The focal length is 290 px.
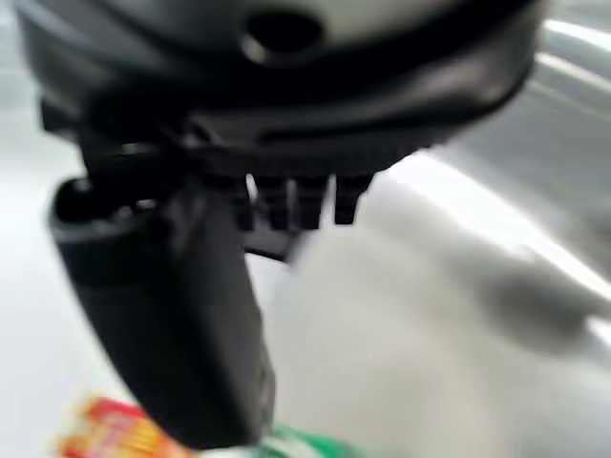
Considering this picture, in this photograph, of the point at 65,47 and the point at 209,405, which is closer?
the point at 65,47

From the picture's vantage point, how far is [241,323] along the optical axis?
0.344 feet

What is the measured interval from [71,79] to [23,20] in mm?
11

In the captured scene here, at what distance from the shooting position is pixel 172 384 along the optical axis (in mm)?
87

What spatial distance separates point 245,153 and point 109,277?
43mm

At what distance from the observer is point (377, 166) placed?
3.01 inches

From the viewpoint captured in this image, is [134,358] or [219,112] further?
[134,358]

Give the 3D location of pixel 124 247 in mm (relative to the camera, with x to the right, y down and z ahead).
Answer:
(-40, 2, 65)

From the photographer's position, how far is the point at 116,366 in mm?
80

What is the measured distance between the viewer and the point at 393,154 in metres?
0.069

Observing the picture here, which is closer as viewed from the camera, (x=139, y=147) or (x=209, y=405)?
(x=139, y=147)

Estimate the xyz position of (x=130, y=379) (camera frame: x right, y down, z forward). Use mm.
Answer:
(-50, 41, 83)

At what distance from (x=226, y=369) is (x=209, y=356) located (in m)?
0.010

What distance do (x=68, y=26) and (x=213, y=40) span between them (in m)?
0.023

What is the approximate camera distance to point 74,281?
6.7cm

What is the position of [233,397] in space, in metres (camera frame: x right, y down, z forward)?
(-0.025, 0.056, 0.101)

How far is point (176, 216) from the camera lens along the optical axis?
7.0 cm

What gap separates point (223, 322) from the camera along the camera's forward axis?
9.5 centimetres

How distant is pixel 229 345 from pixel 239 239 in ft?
0.123

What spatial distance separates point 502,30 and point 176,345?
0.104 meters

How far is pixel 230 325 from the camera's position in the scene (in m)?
0.099
